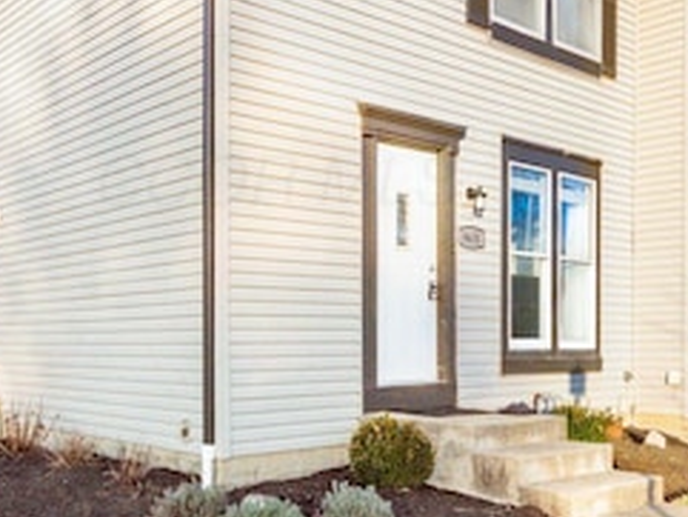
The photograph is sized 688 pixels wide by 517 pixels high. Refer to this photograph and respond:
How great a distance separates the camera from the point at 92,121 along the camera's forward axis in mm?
7389

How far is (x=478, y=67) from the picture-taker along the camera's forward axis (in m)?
8.01

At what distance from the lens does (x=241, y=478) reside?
6.17 meters

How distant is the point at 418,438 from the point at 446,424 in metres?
0.34

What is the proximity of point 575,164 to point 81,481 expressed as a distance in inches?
218

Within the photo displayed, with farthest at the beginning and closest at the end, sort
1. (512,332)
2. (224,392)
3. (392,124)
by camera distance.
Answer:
(512,332) → (392,124) → (224,392)

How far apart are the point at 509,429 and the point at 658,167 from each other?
4435 millimetres

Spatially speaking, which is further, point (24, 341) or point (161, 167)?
point (24, 341)

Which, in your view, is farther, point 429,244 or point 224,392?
point 429,244

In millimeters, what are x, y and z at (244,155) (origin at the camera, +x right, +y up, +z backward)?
(-696, 714, -6144)

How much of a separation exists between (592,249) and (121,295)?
4953 millimetres

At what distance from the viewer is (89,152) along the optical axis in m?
7.45

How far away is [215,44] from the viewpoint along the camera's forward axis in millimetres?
5943

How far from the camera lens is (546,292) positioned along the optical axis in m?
8.87

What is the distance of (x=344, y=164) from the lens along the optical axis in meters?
6.83

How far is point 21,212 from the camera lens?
8501 mm

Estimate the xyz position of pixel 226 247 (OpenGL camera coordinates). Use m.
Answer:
(-0.79, 0.09, -6.03)

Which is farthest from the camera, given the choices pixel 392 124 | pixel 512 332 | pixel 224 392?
pixel 512 332

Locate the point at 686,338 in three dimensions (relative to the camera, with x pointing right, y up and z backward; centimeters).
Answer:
(347, -78, -967)

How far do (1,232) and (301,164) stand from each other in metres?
3.94

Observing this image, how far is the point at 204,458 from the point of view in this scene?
608 cm

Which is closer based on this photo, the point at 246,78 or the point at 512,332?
the point at 246,78

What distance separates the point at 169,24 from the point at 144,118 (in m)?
0.76
